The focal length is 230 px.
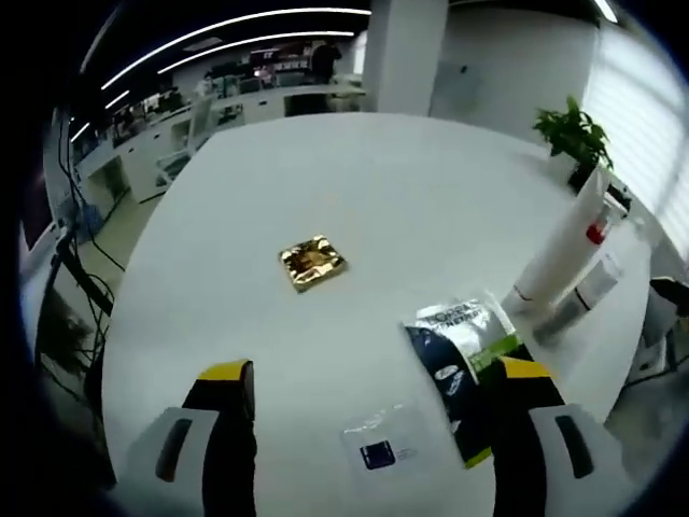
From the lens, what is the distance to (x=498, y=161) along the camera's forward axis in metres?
0.598

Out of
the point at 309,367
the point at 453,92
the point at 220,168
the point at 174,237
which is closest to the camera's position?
the point at 309,367

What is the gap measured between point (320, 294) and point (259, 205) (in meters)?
0.198

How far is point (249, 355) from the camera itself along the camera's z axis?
0.570 ft

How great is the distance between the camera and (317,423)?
0.143 meters

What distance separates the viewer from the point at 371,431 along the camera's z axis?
14.2 centimetres

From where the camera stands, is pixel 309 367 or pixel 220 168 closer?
pixel 309 367

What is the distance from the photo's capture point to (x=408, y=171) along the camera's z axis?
16.87 inches

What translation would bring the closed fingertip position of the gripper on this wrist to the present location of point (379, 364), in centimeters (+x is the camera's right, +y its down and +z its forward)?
(1.3, 3.4, 5.7)

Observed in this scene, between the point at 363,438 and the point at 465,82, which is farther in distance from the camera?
the point at 465,82

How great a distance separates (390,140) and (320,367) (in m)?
0.593

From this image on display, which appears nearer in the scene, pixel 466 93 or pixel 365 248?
pixel 365 248

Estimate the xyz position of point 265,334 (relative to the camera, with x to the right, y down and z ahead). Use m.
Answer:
(-0.094, 0.064, 0.189)

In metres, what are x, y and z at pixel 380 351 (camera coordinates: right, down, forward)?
(0.012, 0.075, 0.190)

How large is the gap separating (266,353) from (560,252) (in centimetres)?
27.6

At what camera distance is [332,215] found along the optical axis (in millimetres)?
311

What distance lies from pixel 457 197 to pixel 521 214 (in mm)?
150

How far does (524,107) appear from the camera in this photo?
1.539 meters

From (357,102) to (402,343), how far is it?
120.76 inches

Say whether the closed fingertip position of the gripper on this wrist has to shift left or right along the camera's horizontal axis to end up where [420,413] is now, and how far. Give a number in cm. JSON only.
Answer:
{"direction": "right", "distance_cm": 4.6}

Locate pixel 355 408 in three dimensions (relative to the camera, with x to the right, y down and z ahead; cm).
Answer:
(-0.9, 11.3, 15.5)

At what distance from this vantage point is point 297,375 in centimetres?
16.9

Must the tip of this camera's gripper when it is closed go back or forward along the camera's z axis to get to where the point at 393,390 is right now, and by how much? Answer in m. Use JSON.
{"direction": "forward", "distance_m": 0.042}

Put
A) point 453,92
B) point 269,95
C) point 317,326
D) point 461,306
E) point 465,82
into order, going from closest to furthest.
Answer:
1. point 317,326
2. point 461,306
3. point 269,95
4. point 465,82
5. point 453,92

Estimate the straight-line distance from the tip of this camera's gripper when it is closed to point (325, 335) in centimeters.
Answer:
8.0

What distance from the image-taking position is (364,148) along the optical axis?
0.502 m

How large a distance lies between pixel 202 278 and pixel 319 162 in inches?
12.86
